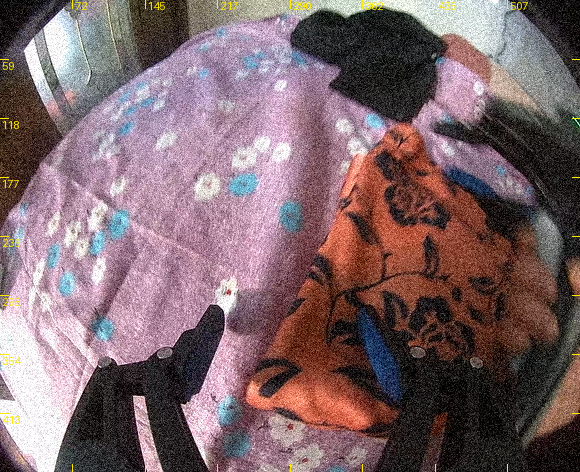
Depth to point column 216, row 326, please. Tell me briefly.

Maybe 9.9 centimetres.

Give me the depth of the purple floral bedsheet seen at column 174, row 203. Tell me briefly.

Looks like 15.2 centimetres.

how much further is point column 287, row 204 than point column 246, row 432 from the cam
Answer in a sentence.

It's 5.3 centimetres deeper.

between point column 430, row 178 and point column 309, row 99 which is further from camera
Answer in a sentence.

That's point column 309, row 99.

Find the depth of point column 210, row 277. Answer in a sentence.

Its depth is about 13.4 centimetres.

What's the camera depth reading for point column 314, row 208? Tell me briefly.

Somewhere near 15.9 centimetres.

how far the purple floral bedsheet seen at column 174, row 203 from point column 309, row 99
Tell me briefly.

roughly 19.0 centimetres

